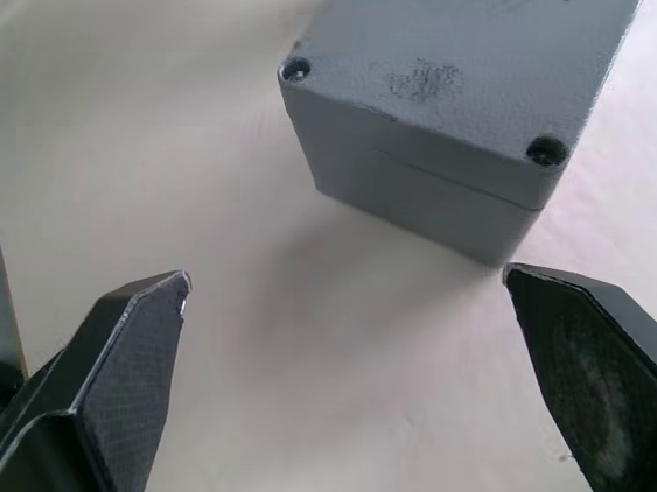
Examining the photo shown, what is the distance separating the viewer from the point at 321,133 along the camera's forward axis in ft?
0.41

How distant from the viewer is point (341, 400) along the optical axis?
0.429 ft

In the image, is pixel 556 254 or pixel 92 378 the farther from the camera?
pixel 556 254

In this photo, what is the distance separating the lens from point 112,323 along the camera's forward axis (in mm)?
70

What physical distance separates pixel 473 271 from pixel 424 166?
4.6 centimetres

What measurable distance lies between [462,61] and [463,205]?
0.04 meters

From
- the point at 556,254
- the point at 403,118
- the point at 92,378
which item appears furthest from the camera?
the point at 556,254

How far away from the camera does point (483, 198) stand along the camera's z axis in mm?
115

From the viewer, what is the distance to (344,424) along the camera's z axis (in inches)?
5.04

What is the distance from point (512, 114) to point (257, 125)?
4.10 inches

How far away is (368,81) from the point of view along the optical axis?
108 mm

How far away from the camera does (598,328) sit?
7.2 cm

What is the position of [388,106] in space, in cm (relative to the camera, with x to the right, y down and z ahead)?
(1.3, -3.1, 10.4)

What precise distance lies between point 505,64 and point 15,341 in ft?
0.55

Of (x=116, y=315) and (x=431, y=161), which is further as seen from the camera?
(x=431, y=161)

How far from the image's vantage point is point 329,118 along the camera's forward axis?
0.12m

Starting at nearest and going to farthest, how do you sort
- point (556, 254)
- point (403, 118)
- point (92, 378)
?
point (92, 378), point (403, 118), point (556, 254)

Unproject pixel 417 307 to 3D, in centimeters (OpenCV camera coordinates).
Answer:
(2.7, 1.9, 14.2)

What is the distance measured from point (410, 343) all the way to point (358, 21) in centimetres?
9.0

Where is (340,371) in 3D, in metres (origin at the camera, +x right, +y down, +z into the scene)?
(0.003, 0.037, 0.134)

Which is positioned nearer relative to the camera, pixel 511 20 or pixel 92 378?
pixel 92 378

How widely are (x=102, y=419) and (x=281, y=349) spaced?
80 mm

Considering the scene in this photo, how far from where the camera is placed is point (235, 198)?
0.17 m
